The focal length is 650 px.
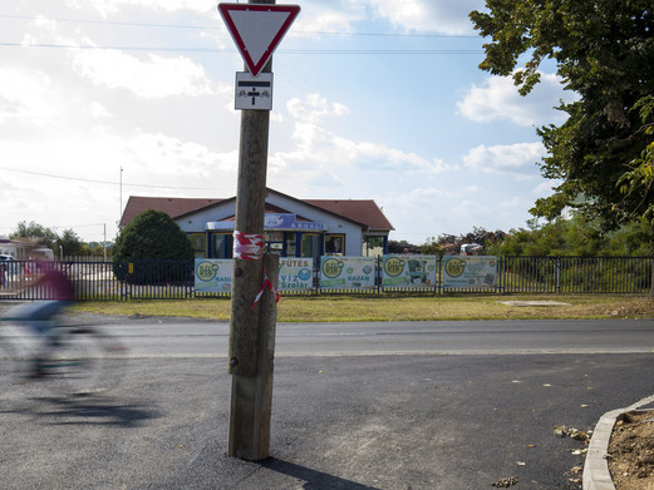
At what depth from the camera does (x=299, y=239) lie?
1601 inches

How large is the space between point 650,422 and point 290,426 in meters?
3.13

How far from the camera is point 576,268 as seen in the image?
2851 centimetres

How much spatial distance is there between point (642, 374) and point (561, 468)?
456 centimetres

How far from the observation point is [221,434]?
576 centimetres

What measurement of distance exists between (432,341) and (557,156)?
8868mm

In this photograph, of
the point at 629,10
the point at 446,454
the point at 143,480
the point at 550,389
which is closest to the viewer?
the point at 143,480

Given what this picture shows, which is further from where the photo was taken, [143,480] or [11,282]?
[11,282]

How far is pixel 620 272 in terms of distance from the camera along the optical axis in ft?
92.4

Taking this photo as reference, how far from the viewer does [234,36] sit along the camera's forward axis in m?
5.10

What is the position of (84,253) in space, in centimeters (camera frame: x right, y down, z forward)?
(-2588, 95, 6764)

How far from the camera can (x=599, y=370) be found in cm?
938

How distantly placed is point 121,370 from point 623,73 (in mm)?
12976

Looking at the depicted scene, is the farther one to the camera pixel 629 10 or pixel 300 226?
pixel 300 226

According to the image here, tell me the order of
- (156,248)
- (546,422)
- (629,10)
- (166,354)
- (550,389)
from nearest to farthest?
(546,422)
(550,389)
(166,354)
(629,10)
(156,248)

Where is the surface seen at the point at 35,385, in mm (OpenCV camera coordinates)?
(-3477, 1682, 7525)

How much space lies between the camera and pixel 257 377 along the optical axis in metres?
5.14

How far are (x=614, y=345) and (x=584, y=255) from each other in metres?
23.3

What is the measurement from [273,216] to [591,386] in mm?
30664

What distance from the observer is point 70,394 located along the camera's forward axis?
23.5 ft

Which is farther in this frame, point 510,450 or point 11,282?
point 11,282

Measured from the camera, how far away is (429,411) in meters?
6.83

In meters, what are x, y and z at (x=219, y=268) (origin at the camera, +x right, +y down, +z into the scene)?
(-4.33, 0.96, 25.79)
